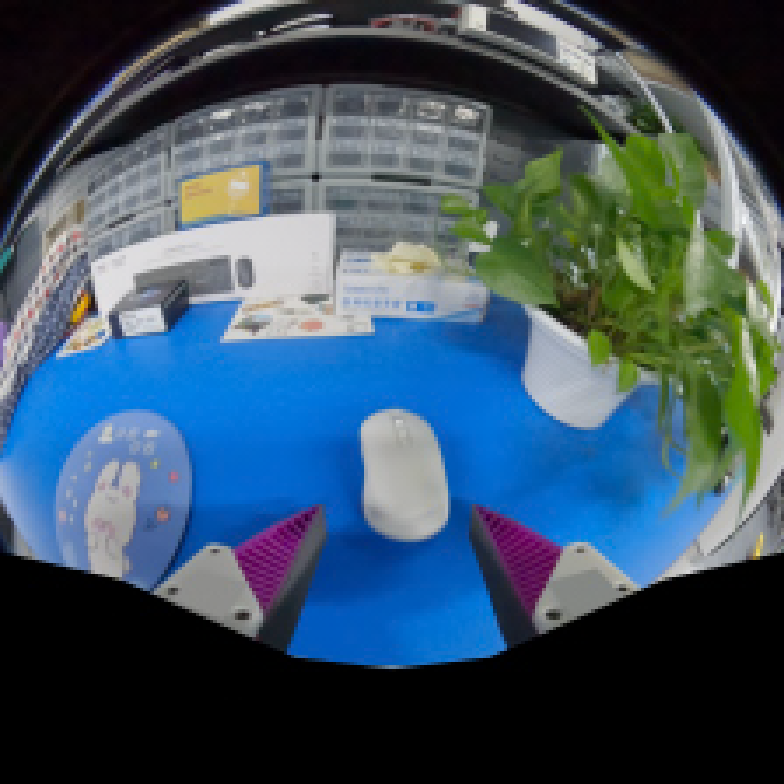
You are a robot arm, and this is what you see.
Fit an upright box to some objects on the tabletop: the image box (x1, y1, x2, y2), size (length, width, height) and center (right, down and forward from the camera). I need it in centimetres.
white computer mouse: [360, 410, 452, 542]; [10.8, 5.8, 3.2]; [0.7, 6.2, 22.7] cm

